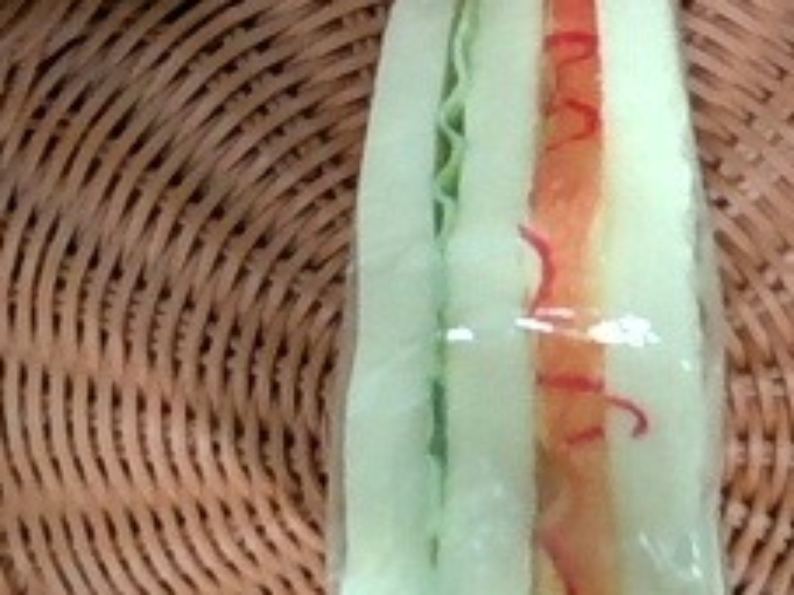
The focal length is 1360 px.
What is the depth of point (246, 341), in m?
0.259
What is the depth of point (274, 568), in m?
0.272
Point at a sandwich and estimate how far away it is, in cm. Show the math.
Position in the image: (522, 477)
Opposite edges: (341, 458), (718, 458)
Apparent size = 718 - 341 = 377 px
Real size: about 5.1 cm
Distance from the camera = focal length * real size / apparent size = 1360 * 5.1 / 377 = 18.4 cm
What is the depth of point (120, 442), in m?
0.265
